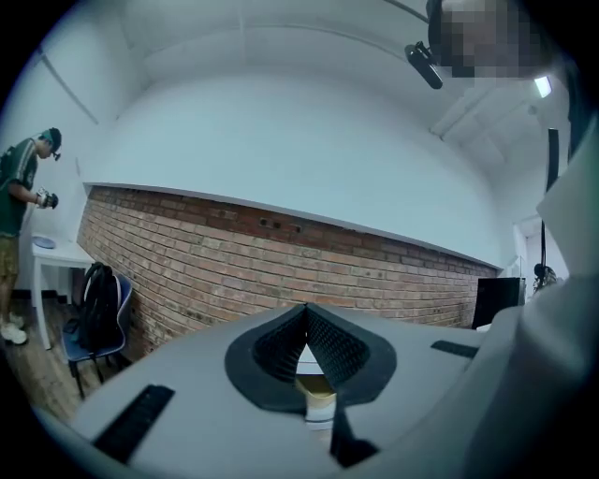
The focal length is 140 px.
Taking 30 cm as the threshold, is pixel column 247, row 251 beyond it from the camera?
yes
How do pixel column 398, row 266 and pixel column 208, row 311 compare, which is closer to the camera?
Pixel column 208, row 311 is in front.
Is pixel column 344, row 219 out past 40 cm from the camera?
yes
Depth reading at pixel column 374, row 286?
I'd estimate 76.1 cm.
I want to know how far pixel column 184, row 273 is from the camera.
Around 64.6 cm.
